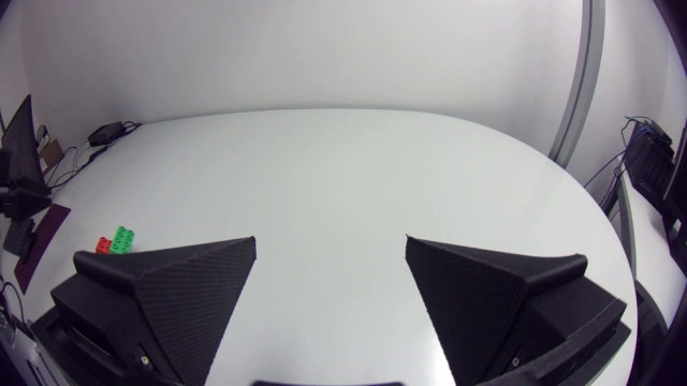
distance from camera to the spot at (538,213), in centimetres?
roughly 33.9 centimetres

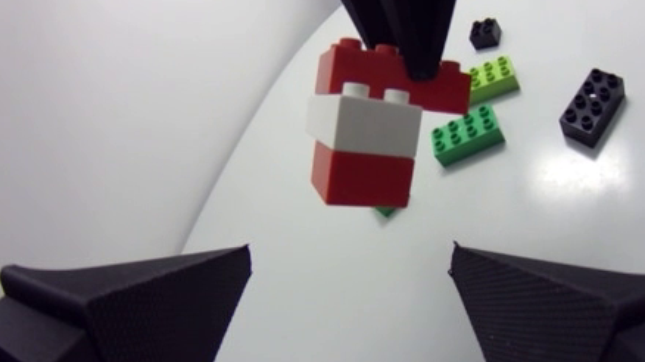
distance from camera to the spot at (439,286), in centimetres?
roughly 23.2 centimetres

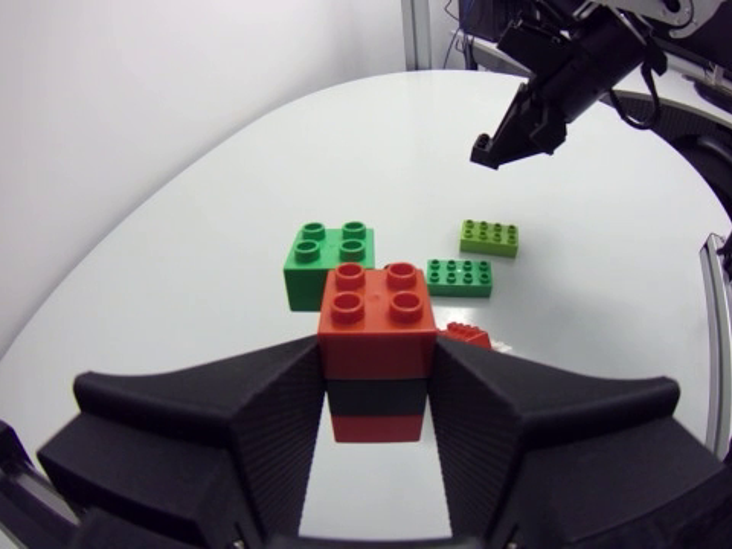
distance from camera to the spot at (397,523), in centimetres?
roughly 20.5 centimetres

